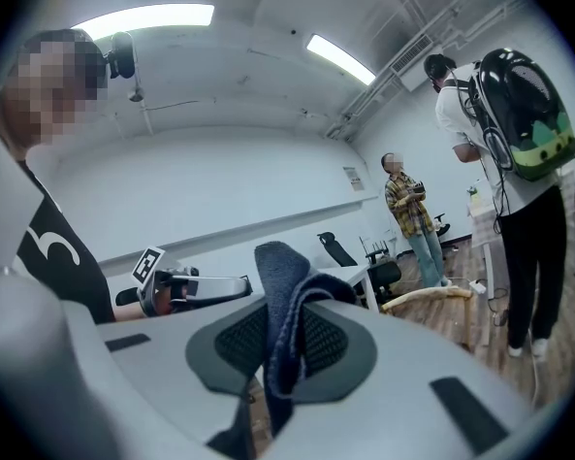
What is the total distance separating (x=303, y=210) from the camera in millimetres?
2005

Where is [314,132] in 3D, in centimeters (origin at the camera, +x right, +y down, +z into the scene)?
(55.7, -199.0, 262.9)

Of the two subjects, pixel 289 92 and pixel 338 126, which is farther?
pixel 338 126

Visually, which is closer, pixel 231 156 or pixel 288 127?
pixel 231 156

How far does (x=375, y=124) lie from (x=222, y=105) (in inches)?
126.25

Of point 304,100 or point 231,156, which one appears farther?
point 304,100

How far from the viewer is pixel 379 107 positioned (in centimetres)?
234.9

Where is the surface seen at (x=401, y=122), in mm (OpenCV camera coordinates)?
(2379, -2203, 2149)

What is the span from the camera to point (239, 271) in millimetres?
1553

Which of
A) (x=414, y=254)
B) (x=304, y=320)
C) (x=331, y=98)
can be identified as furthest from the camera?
(x=414, y=254)

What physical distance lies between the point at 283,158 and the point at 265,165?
1.205 ft

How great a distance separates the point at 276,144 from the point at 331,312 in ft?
8.20

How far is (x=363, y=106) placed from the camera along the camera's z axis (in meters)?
2.18

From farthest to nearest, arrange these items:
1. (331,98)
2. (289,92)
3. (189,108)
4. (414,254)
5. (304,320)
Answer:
(414,254), (331,98), (289,92), (189,108), (304,320)

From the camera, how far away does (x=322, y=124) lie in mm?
2486

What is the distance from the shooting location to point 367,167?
3159 mm

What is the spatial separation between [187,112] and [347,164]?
3.02 meters

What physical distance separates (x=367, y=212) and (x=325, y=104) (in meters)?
2.31

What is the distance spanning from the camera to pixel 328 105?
7.277ft

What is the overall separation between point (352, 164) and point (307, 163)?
135.5cm

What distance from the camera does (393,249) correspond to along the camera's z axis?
2.83 m

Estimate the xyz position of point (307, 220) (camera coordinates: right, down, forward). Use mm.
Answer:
(298, -135, 2136)

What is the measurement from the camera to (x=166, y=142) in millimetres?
1370
